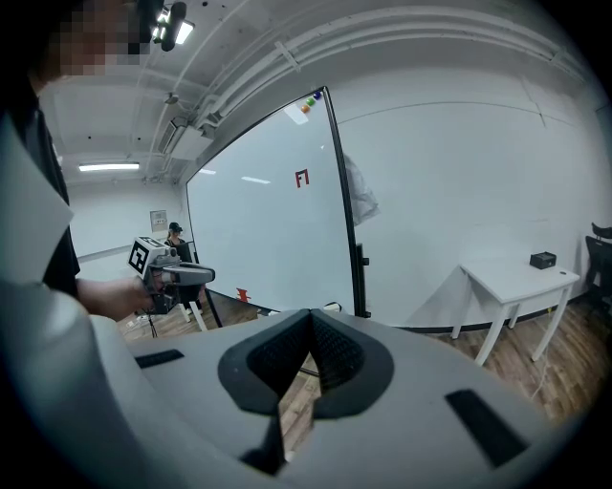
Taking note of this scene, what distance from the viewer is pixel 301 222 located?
51.4 centimetres

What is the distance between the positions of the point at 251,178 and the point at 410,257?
1340 millimetres

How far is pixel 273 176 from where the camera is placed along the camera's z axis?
1.748ft

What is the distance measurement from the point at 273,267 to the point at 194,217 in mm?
829

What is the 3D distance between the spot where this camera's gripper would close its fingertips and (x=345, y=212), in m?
0.38

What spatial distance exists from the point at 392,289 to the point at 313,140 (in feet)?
4.49

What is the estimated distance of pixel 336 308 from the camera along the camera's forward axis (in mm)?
466

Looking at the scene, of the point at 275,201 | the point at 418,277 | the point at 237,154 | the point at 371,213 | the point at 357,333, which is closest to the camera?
the point at 357,333

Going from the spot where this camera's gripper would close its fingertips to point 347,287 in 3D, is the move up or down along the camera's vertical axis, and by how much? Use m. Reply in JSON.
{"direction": "down", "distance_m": 0.113}

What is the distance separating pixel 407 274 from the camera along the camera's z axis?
1132 millimetres

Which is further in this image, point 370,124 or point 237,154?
point 370,124

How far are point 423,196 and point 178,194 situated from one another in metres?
5.36

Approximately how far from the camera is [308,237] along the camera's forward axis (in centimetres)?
51.2

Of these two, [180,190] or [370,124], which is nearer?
[370,124]

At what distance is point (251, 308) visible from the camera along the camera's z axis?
6.794 feet

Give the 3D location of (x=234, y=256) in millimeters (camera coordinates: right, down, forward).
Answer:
(-401, 87, 740)

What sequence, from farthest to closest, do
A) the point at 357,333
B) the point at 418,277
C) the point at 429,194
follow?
the point at 418,277 → the point at 429,194 → the point at 357,333

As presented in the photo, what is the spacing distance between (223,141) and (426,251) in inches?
127.16

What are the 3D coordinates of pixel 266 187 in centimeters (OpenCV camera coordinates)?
(-17.0, -21.8, 56.0)

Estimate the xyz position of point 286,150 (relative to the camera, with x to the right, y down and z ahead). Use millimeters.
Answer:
(-80, -341, 488)

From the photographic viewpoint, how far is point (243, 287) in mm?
759

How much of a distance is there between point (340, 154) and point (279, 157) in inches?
9.47

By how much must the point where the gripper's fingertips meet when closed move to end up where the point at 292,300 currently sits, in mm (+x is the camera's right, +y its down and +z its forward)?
(-61, 210, 497)

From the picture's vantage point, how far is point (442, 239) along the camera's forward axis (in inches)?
37.87

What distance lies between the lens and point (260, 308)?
28.38 inches

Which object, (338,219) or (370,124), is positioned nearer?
(338,219)

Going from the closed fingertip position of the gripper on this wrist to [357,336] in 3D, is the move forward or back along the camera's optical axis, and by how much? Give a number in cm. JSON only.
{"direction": "back", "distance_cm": 4.8}
